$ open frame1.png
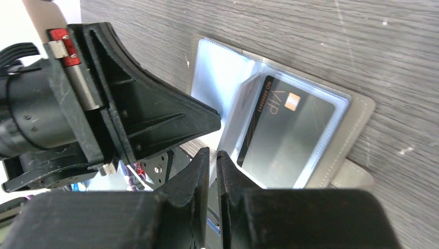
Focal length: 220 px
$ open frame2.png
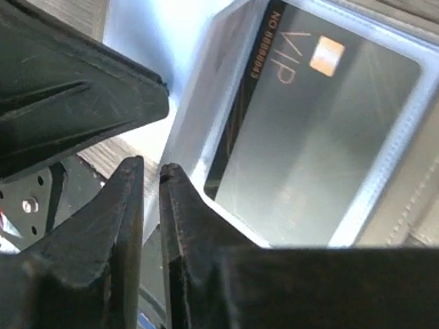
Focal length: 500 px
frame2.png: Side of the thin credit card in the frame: right.
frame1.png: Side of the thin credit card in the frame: right.
